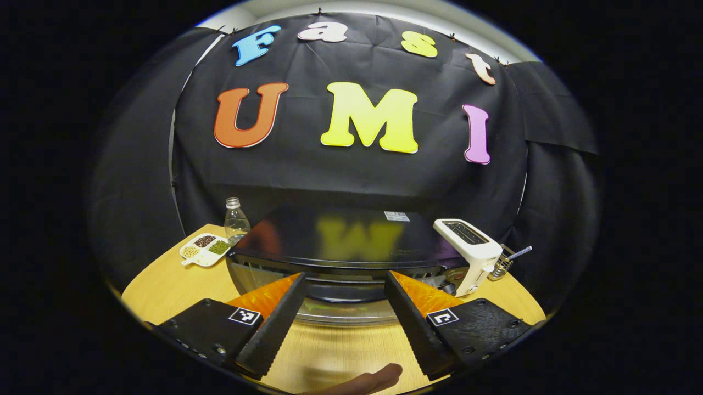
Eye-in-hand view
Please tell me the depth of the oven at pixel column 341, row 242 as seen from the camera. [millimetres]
approximately 221 mm
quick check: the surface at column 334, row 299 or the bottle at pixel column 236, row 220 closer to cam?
the surface at column 334, row 299
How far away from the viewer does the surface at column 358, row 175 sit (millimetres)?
approximately 562 mm
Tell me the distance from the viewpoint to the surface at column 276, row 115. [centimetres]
approximately 49.3 cm
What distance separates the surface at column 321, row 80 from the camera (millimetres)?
approximately 479 mm
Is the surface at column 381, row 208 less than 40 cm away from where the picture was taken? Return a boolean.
false
